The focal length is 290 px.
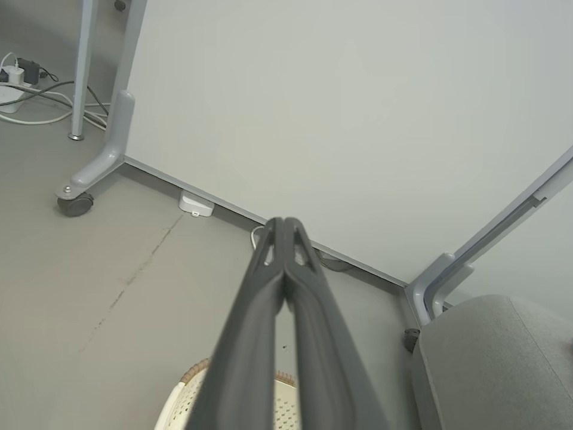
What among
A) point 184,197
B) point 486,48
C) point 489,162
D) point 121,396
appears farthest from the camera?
point 184,197

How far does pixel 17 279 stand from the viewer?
51.0 cm

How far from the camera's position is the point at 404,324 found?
2.958ft

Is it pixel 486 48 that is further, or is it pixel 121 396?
pixel 486 48

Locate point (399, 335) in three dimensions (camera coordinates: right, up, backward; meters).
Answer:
(0.335, -0.355, -0.862)

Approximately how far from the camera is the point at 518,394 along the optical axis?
1.481ft

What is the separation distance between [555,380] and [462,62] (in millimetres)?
590

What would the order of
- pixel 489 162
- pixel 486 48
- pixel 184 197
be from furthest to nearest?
pixel 184 197 → pixel 489 162 → pixel 486 48

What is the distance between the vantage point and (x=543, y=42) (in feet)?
1.749

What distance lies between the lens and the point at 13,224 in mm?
576

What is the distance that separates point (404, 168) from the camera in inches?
28.06

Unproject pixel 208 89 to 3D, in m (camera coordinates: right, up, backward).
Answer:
(-0.175, 0.282, -0.650)

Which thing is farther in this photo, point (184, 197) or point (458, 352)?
point (184, 197)

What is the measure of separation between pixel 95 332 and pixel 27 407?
5.15 inches

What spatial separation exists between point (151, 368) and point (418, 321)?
70.7 centimetres

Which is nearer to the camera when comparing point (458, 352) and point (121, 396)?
point (121, 396)

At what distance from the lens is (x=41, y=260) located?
0.553 metres

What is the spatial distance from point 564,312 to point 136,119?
1.445m

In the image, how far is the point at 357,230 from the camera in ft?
2.738

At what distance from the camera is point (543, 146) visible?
2.131 feet

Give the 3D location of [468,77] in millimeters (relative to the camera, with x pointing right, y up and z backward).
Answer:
(381, 287, -586)

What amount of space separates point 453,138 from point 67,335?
86.0cm

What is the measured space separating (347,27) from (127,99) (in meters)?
0.515
